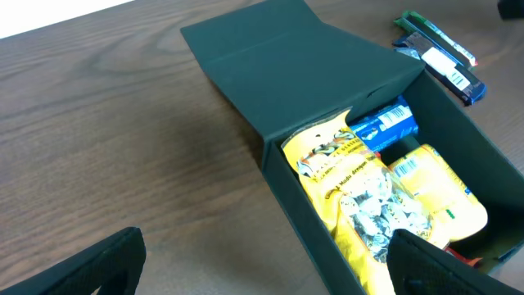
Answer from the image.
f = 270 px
From the box @ (295, 70), is the gripper toward the right or left edge of the image?
Answer: Left.
To back the gripper away from the plump yellow packet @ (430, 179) along the image's horizontal axis, should it move left or right?
Answer: Left.
As seen in the frame, should the plump yellow packet be carried up or down to reach the box @ (295, 70)?
Answer: Up.
